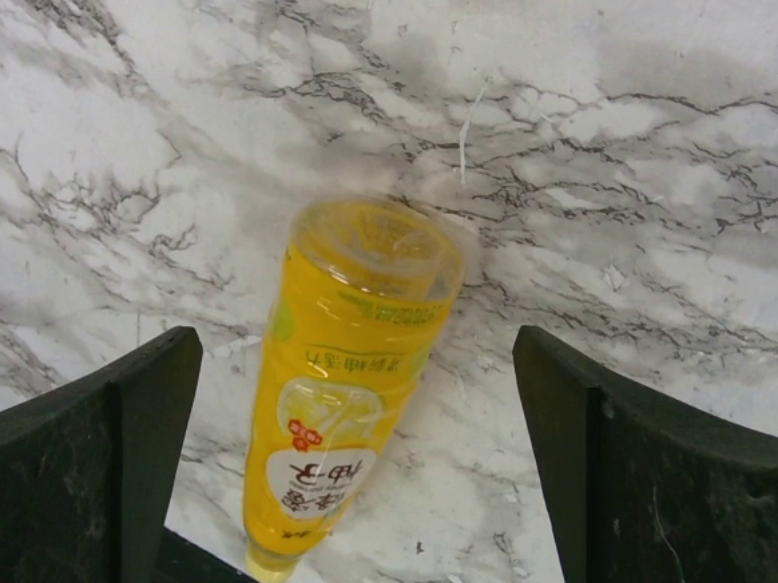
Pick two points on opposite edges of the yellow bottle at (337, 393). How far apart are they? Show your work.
True span ≈ 5.7 cm
Edge pixels: (261, 375), (401, 409)
Span in pixels = √((401 − 261)² + (409 − 375)²) = 144 px
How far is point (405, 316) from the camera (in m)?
0.200
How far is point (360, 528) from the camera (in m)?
0.323
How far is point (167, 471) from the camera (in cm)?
12.7
